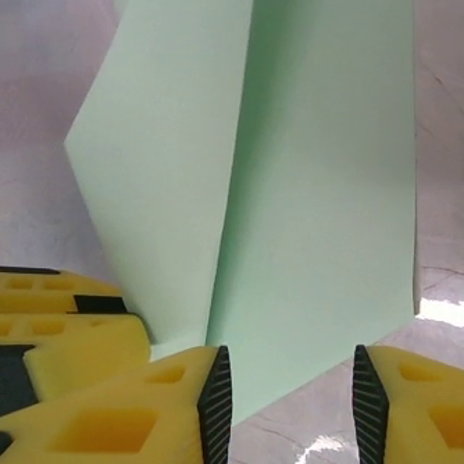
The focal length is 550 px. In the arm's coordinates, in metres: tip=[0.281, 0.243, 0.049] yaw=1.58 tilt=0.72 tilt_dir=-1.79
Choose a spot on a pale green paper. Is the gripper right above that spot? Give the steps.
Pale green paper: at (318, 245)
Where the gripper would land: (405, 282)
Offset right in the image ~ -0.023 m
Offset up in the image ~ 0.003 m
Image right, in the arm's axes = (cos(yaw), sin(yaw)) = (cos(1.58), sin(1.58)) = (-0.009, 1.000)
Image up, in the arm's axes = (-sin(yaw), cos(yaw)) = (-1.000, -0.009)
Move = offset right * image right + offset up * image up = -0.023 * (-0.009, 1.000) + 0.003 * (-1.000, -0.009) = (-0.003, -0.023) m
Target = tip + move = (0.281, 0.243) + (-0.003, -0.023) = (0.278, 0.220) m
Length of the move = sqrt((-0.003)**2 + (-0.023)**2) = 0.023 m
Lined up (within 0.02 m)? 0.023 >= 0.02, so no
